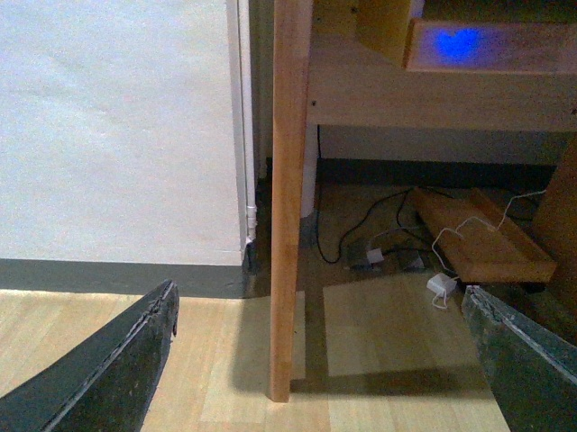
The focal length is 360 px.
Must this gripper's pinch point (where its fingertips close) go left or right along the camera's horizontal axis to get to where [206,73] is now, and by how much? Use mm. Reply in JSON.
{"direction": "left", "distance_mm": 161}

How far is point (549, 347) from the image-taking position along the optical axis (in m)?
0.074

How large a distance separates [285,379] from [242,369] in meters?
0.167

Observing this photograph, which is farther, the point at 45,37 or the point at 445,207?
the point at 445,207

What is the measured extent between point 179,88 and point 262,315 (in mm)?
583

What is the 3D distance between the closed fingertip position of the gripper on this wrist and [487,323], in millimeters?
43

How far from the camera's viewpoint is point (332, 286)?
1.049m

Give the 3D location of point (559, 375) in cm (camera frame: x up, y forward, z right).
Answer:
(-3.1, 7.1, 5.4)

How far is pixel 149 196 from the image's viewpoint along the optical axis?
807mm

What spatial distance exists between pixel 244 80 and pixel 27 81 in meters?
0.408

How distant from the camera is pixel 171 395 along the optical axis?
76.1 centimetres

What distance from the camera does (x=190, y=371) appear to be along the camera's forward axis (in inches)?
31.76

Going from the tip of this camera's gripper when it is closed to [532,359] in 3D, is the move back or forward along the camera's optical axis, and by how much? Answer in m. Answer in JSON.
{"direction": "back", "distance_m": 0.025}

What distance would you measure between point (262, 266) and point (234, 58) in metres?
0.618

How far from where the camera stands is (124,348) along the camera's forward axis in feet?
0.242

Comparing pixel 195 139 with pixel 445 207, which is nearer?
pixel 195 139

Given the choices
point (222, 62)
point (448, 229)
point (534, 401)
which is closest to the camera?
point (534, 401)

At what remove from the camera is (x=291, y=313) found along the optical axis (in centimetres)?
60.0

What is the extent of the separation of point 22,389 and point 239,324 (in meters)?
0.892

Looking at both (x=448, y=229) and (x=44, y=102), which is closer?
(x=44, y=102)

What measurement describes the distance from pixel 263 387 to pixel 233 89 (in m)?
0.623

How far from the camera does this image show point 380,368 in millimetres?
817

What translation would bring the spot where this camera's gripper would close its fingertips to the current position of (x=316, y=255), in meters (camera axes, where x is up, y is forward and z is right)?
(-0.090, 1.076, 0.085)

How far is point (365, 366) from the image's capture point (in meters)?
0.822

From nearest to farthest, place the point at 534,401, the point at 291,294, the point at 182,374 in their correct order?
the point at 534,401
the point at 291,294
the point at 182,374

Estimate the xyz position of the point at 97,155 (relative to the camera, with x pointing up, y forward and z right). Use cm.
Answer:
(13.9, 75.3, -40.0)

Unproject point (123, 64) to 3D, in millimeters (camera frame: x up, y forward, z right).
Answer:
(288, 655, -301)
